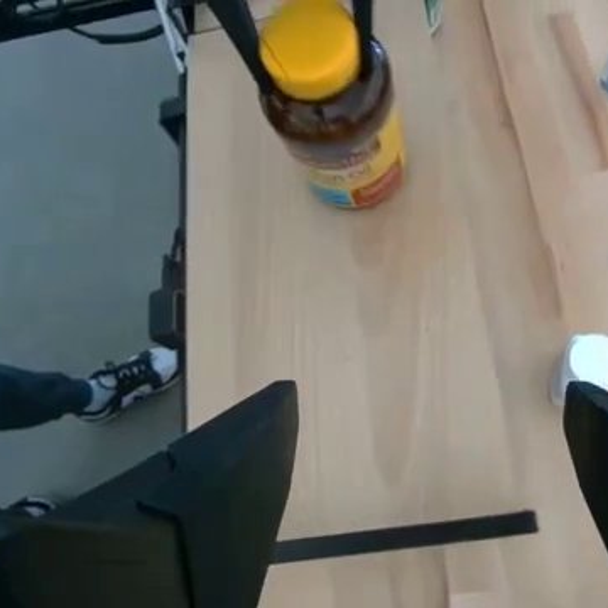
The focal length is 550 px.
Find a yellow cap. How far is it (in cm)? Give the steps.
Location: (309, 49)
Opposite edges: (260, 50), (358, 50)
Apparent size = 358 - 260 = 98 px
Actual size ≈ 4.5 cm
Distance = focal length * actual size / apparent size = 550 * 4.5 / 98 = 25.3 cm
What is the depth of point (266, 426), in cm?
8.4
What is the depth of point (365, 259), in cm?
36.4
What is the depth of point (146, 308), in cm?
145.5
